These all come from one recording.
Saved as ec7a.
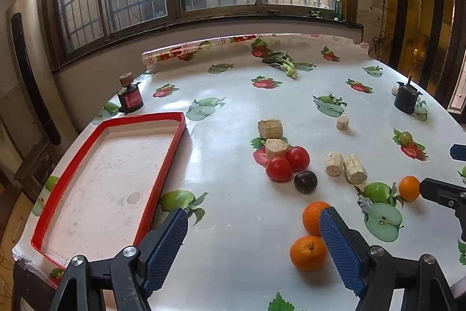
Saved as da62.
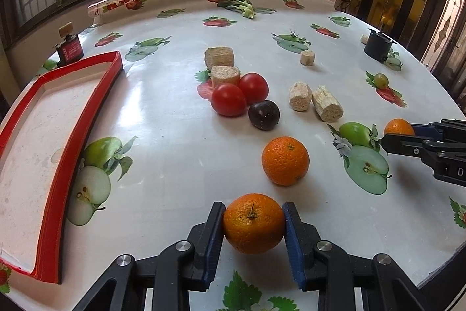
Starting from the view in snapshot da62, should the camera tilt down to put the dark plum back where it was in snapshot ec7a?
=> No.
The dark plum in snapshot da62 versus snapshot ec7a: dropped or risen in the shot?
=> Risen.
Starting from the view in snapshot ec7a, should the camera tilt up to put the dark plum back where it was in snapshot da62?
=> No.
